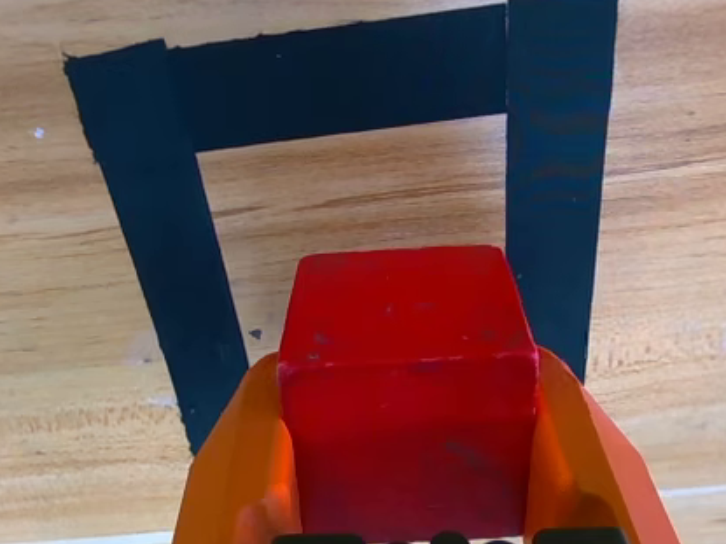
- estimated depth of the red cube at pixel <408, 408>: 10.8cm.
- estimated depth of the spot at pixel <532, 179>: 14.4cm.
- estimated depth of the spot at pixel <665, 4>: 12.9cm.
- estimated depth of the spot at pixel <46, 543>: 19.6cm.
- estimated depth of the spot at pixel <609, 221>: 14.9cm.
- estimated depth of the spot at pixel <336, 184>: 14.5cm.
